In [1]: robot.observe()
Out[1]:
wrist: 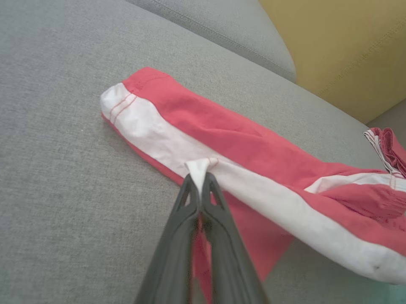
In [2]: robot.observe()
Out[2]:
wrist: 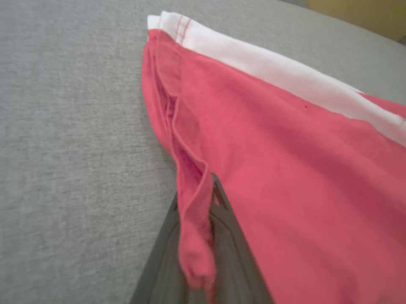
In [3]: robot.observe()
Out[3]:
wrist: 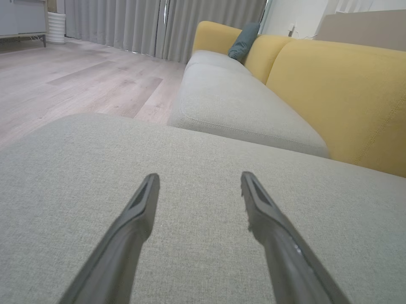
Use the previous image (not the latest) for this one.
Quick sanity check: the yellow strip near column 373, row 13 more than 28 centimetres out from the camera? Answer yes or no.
Yes
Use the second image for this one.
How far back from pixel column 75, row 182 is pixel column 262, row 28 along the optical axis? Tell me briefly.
By about 11.1 centimetres.
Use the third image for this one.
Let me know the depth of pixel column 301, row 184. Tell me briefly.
34.9 centimetres from the camera.
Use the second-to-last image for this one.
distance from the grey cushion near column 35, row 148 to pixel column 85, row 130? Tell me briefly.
Straight line: 2.2 centimetres.
